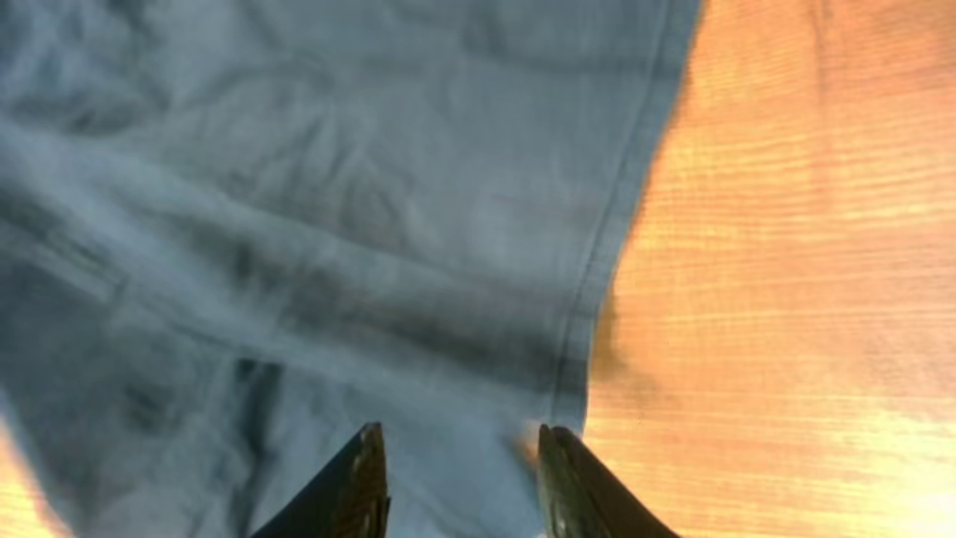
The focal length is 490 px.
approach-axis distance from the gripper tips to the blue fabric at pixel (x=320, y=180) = 17 cm
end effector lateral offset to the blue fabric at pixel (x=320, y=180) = 8 cm to the left
